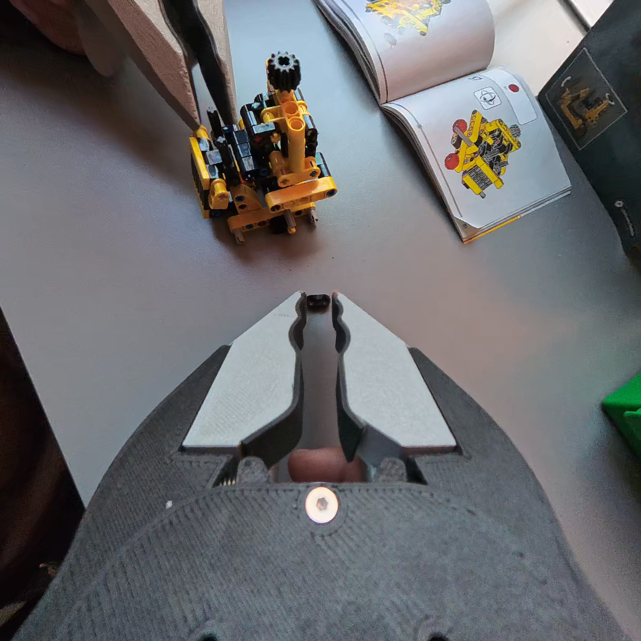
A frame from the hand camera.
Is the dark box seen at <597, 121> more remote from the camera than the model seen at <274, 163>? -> yep
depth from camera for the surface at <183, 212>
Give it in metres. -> About 0.169 m.
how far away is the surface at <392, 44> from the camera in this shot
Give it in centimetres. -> Somewhere near 18.8 cm.
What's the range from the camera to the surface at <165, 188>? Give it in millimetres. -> It's about 170 mm away.
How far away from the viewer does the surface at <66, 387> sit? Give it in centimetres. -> Its depth is about 14.3 cm.
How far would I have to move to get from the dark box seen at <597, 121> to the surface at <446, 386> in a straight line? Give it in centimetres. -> My estimate is 24.4 cm.
